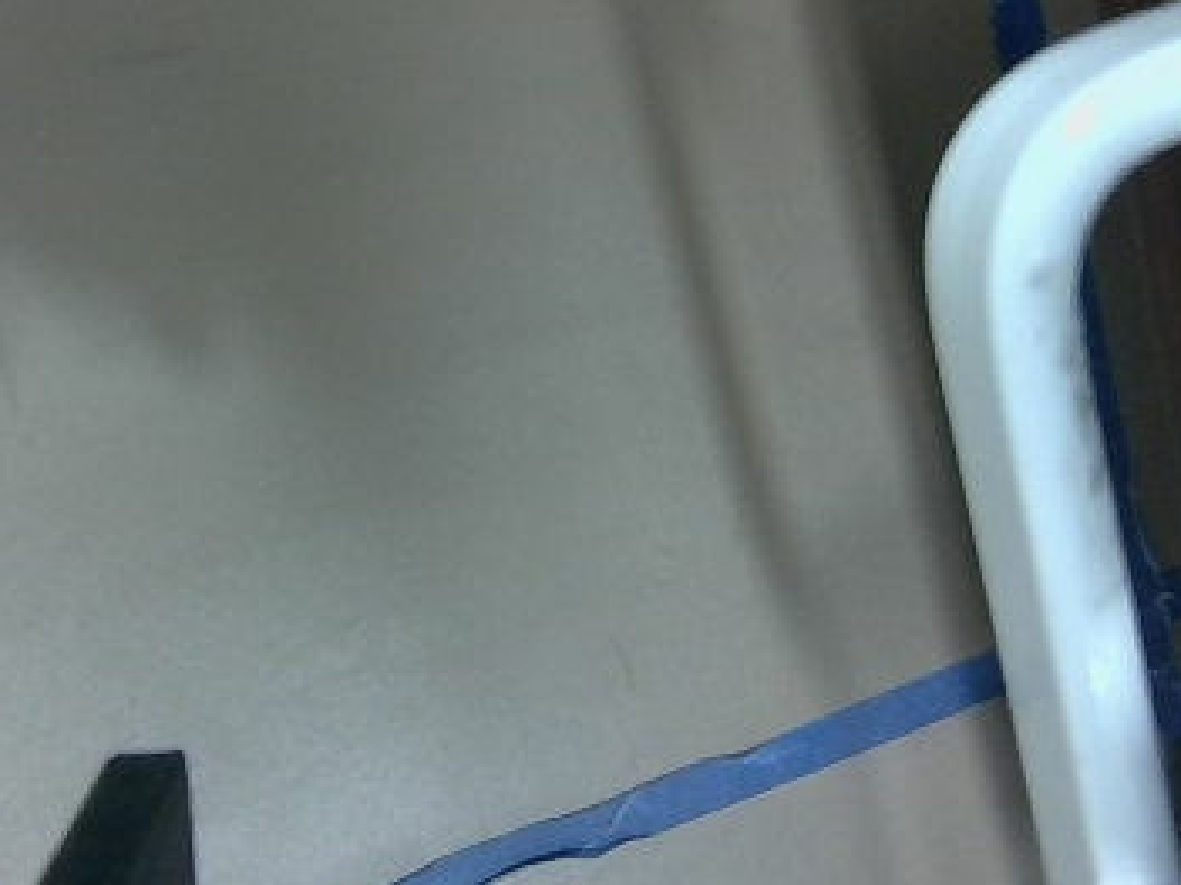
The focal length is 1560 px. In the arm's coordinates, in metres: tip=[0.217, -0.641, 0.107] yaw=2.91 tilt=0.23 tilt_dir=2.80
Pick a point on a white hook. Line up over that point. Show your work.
White hook: at (1064, 415)
Going straight down, the gripper lands at: (468, 469)
Offset right in the picture ≈ 0.047 m
Offset up in the picture ≈ 0.034 m
Picture right, in the arm's axes = (cos(yaw), sin(yaw)) = (cos(2.91), sin(2.91)) = (-0.973, 0.230)
Picture up, in the arm's axes = (-sin(yaw), cos(yaw)) = (-0.230, -0.973)
Move = offset right · picture right + offset up · picture up = 0.047 · (-0.973, 0.230) + 0.034 · (-0.230, -0.973) = (-0.054, -0.022) m
New position = tip + move = (0.217, -0.641) + (-0.054, -0.022) = (0.163, -0.663) m
Length of the move = √((-0.054)² + (-0.022)²) = 0.058 m
Already lined up (within 0.02 m)? 0.058 ≥ 0.02, so no
